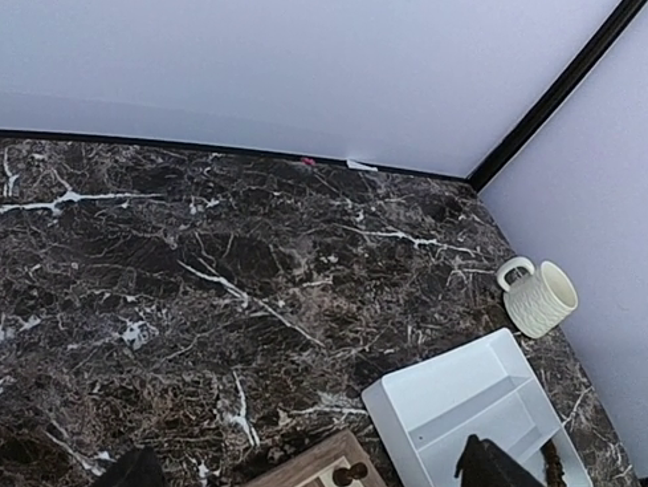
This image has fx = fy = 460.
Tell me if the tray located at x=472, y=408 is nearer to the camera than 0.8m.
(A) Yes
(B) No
A

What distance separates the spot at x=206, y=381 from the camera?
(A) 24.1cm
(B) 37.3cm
B

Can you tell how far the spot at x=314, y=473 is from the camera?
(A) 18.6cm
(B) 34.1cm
B

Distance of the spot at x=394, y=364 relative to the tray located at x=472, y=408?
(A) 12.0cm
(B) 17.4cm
A

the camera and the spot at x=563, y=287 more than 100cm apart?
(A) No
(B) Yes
A

